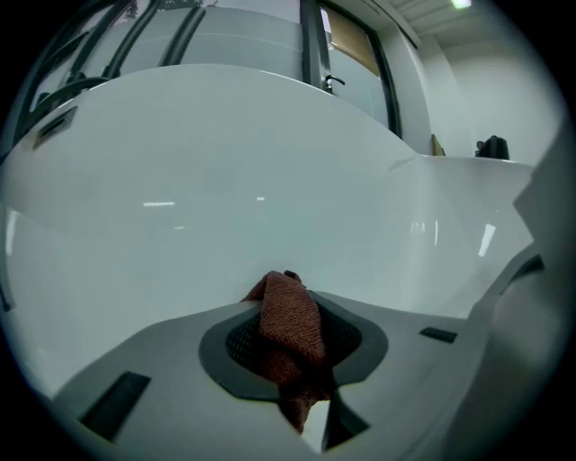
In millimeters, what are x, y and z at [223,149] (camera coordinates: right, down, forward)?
(-50, -62, 89)

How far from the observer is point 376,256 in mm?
157

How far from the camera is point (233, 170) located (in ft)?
0.303

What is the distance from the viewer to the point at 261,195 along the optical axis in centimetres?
10.0

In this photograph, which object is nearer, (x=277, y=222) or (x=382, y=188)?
(x=277, y=222)

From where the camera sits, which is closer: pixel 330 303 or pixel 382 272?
pixel 330 303

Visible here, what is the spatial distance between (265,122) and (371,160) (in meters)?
0.142

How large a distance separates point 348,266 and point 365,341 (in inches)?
3.72

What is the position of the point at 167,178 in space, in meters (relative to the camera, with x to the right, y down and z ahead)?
(-0.088, -0.037, 0.075)

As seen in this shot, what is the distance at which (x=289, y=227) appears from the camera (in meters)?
0.109

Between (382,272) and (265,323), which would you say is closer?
(265,323)

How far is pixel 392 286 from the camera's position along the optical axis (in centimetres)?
17.9

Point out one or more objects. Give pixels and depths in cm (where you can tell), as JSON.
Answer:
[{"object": "cloth", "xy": [290, 329]}, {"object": "white tub wall", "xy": [271, 208], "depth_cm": 10.3}]

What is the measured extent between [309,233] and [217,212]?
0.075 meters

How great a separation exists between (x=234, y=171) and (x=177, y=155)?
0.154ft

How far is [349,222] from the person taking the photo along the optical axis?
13.6 centimetres

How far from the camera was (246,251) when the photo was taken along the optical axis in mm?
96

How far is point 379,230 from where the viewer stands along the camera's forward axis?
0.521 ft
